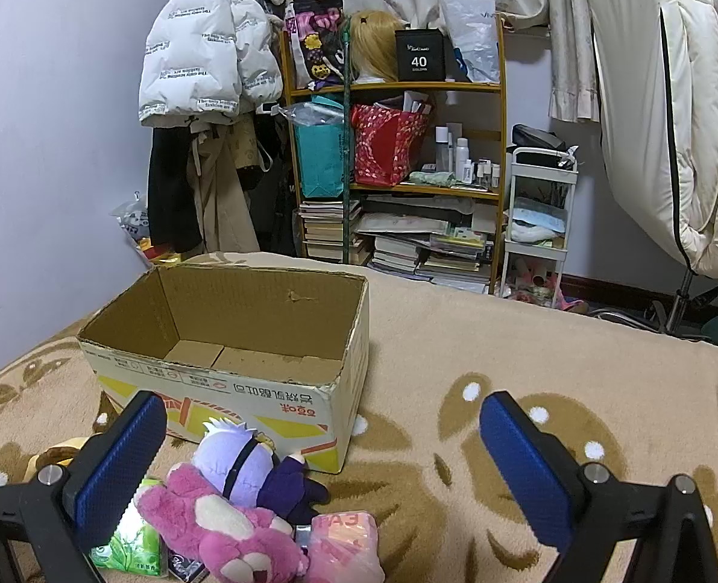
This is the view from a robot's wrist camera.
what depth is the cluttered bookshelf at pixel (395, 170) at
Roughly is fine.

1104 millimeters

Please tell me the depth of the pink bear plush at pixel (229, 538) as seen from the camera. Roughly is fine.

186 millimeters

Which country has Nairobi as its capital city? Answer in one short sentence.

Nairobi is the capital of Kenya.

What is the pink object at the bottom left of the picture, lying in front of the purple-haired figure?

It is a pink plush toy bear.

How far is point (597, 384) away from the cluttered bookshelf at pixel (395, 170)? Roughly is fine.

905 millimeters

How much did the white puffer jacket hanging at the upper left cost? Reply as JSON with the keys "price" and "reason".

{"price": null, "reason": "The photo doesn't show what the jacket cost."}

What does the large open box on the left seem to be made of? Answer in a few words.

Printed cardboard

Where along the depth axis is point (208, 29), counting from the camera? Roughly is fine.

787 millimeters

